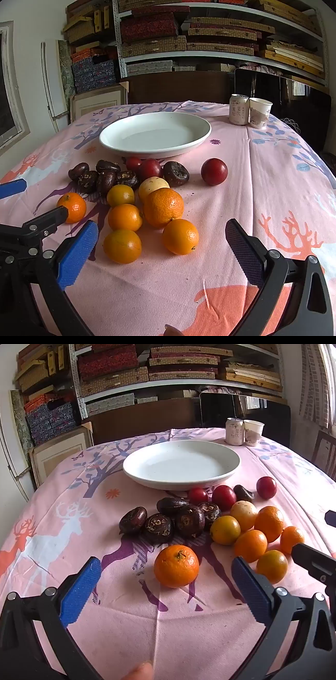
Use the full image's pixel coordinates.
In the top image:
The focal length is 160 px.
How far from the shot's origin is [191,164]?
287 mm

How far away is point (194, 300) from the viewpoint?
0.105 meters

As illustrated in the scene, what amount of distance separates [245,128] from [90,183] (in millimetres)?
420

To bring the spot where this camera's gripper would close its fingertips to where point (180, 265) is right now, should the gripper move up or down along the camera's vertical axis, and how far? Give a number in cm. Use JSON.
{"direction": "down", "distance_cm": 5.4}

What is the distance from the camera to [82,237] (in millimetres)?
81

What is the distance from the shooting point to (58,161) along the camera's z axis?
334 millimetres

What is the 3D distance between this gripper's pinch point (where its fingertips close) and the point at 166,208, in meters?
0.034

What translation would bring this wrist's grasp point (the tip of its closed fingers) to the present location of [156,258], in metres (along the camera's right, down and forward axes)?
(-0.008, 0.050, 0.019)

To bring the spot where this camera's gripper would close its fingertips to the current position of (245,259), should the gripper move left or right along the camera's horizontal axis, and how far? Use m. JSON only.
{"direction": "right", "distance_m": 0.049}

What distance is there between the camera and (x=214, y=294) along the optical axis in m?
0.107

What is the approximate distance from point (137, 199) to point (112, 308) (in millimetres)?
151

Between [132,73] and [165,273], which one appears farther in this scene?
[132,73]

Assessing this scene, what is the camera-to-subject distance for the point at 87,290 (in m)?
0.109

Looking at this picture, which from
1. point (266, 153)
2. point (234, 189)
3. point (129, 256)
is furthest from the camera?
point (266, 153)

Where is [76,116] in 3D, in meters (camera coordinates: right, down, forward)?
(-0.902, -0.524, 1.332)

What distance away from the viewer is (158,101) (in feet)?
4.063

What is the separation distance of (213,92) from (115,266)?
1.268 metres

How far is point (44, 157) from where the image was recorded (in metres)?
0.353

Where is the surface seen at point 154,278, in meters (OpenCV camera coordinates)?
(-0.012, 0.106, 0.126)

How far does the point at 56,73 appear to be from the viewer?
106.4cm

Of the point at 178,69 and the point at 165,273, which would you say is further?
the point at 178,69

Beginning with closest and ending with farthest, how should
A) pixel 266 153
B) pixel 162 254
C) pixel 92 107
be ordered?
pixel 162 254 → pixel 266 153 → pixel 92 107

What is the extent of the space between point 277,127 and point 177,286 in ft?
1.674

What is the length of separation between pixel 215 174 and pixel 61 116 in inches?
65.33

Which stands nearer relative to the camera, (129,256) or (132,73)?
(129,256)

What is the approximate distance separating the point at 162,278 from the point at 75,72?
6.095 feet

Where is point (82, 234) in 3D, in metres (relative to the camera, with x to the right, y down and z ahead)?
(-0.053, 0.041, 0.083)
